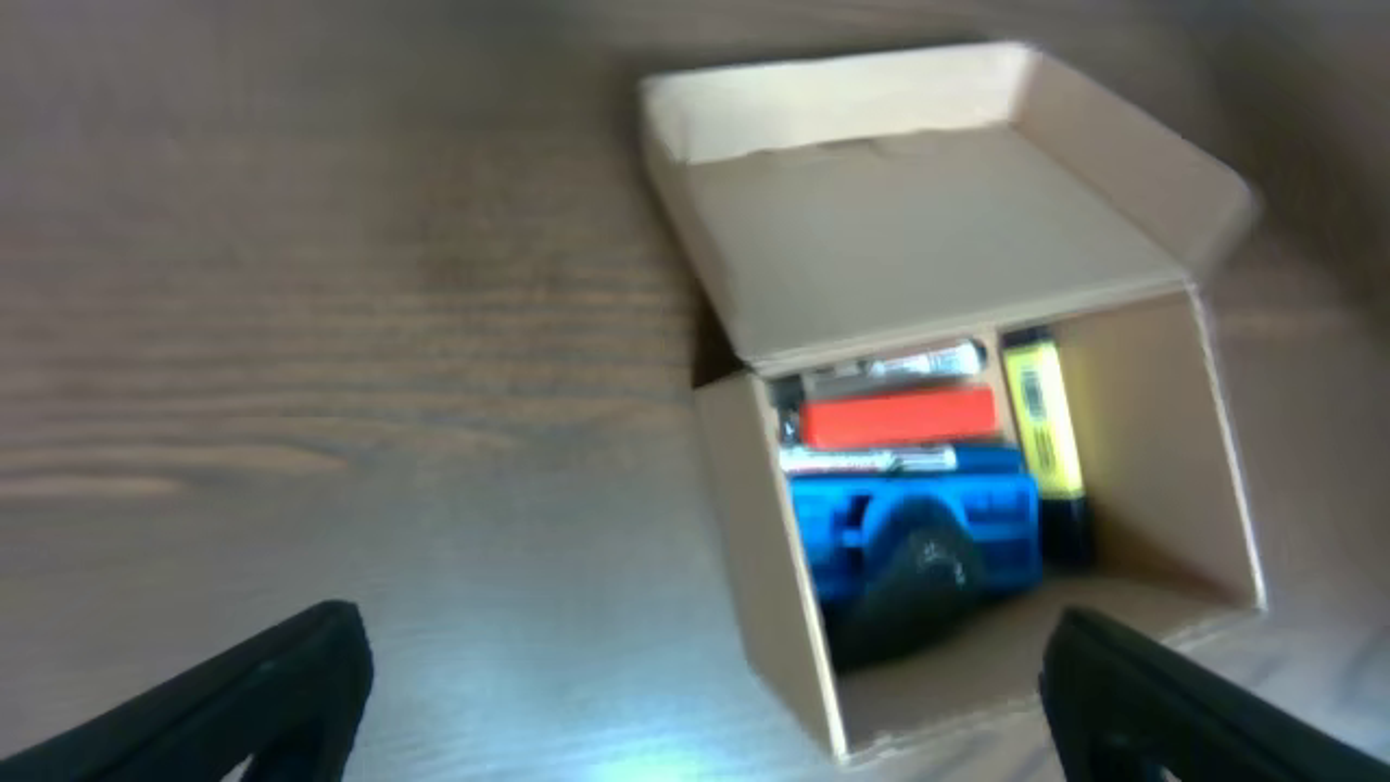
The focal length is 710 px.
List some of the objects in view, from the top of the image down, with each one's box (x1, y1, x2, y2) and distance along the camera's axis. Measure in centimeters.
- open cardboard box: [643, 43, 1264, 762]; 31.3 cm
- yellow black marker: [1001, 328, 1095, 567]; 35.7 cm
- black plastic object: [769, 376, 806, 445]; 33.1 cm
- red plastic object: [801, 384, 999, 450]; 33.1 cm
- blue plastic object: [791, 471, 1042, 602]; 32.0 cm
- black plastic object: [823, 502, 984, 671]; 30.3 cm

